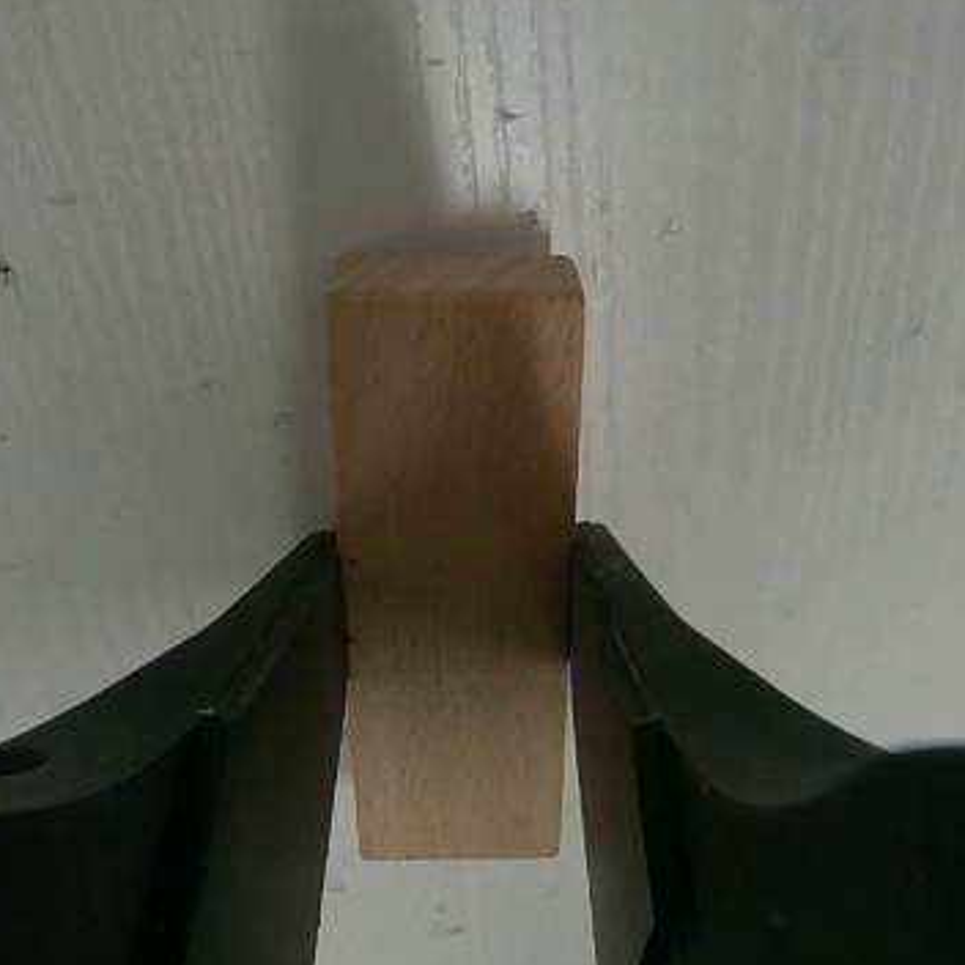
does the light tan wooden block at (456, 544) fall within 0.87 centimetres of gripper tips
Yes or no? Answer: No
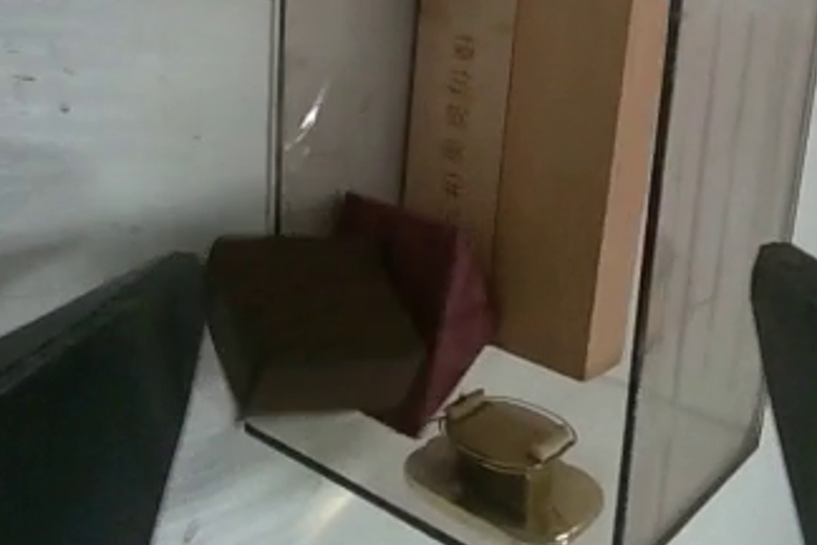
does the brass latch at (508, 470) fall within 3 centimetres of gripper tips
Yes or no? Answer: No
